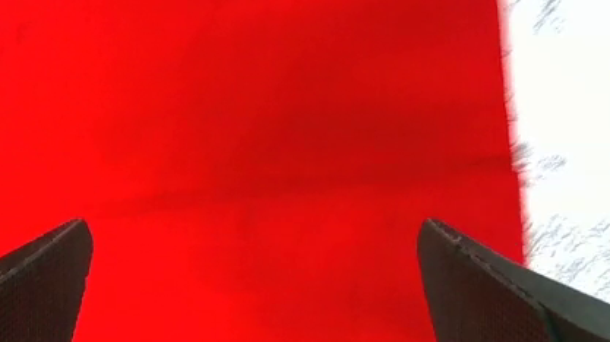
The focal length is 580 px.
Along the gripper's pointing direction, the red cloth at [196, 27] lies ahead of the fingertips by 10 centimeters.
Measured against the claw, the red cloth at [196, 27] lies left.
